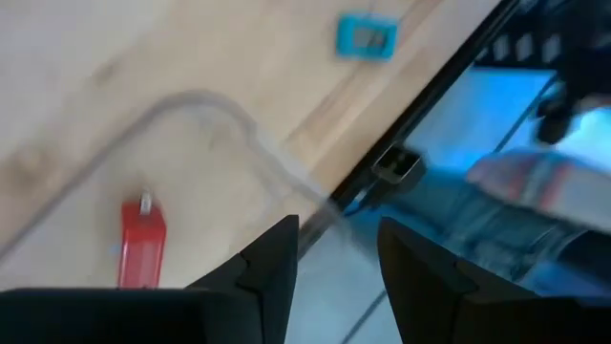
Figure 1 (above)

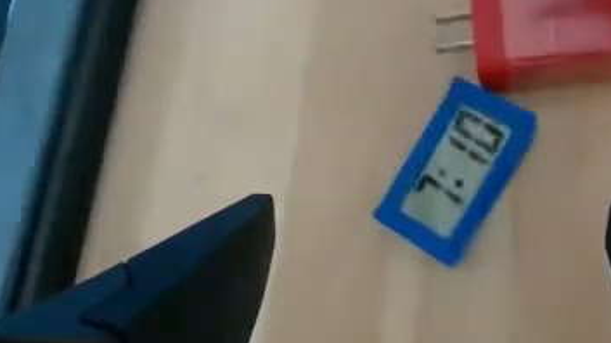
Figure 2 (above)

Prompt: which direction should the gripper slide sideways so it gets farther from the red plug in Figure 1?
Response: right

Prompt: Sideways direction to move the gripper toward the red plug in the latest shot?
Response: right

